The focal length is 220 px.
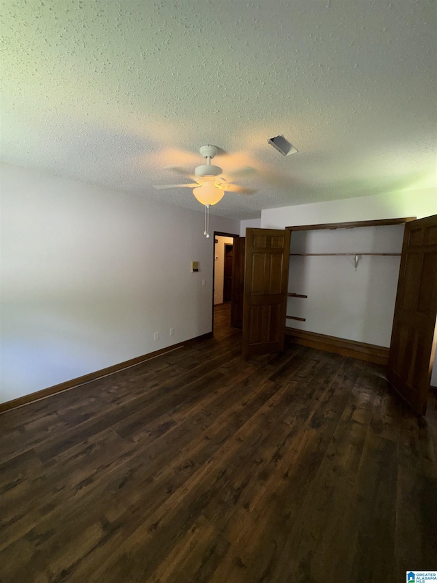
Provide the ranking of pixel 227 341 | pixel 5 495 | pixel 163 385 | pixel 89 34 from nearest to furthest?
pixel 89 34 → pixel 5 495 → pixel 163 385 → pixel 227 341

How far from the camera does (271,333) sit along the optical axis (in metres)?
3.81

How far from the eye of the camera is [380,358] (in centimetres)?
346

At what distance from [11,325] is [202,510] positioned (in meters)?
2.44

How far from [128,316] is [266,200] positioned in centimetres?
269

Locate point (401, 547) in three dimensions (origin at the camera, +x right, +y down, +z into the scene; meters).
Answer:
(1.02, 1.42, 1.23)

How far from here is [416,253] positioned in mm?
2520

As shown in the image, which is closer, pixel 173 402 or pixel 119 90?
pixel 119 90

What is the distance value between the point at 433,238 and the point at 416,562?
2.52 meters

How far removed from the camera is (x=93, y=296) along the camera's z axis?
9.36 feet

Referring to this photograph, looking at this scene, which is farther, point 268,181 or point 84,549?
point 268,181

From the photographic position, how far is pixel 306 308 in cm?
424

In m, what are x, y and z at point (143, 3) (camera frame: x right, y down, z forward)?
(-0.26, -1.01, 0.78)

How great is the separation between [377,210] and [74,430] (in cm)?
441

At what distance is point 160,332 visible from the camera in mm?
3709

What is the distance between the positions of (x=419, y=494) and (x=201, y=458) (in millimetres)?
1549

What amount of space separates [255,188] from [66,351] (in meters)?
3.04

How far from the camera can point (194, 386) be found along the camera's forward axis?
9.27 ft

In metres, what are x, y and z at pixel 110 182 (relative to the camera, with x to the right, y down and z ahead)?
(-1.29, -1.31, 2.67)

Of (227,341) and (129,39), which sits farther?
(227,341)

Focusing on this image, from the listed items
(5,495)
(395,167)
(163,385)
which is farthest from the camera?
(163,385)

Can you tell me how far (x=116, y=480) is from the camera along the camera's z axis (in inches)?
63.0

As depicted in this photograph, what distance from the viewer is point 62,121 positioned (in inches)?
58.0
